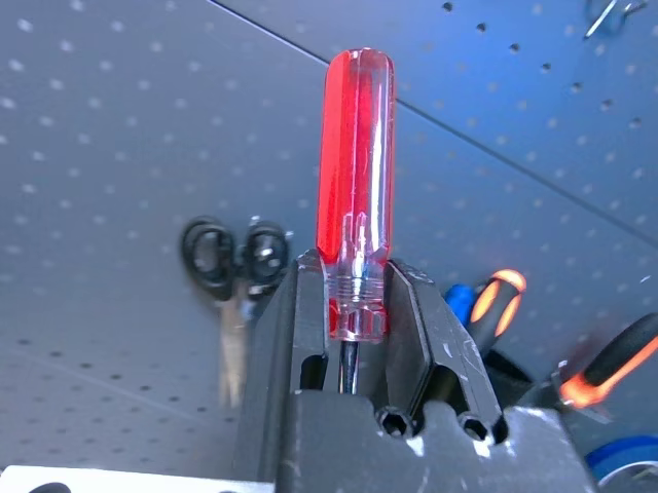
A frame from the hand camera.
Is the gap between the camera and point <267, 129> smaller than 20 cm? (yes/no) No.
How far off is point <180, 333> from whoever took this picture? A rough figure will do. Around 31 cm.
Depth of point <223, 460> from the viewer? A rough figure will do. Around 35 cm.
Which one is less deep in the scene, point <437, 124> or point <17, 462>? Point <437, 124>.
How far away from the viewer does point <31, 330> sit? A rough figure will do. Around 31 cm.
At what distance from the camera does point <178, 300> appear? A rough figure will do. Around 30 cm.
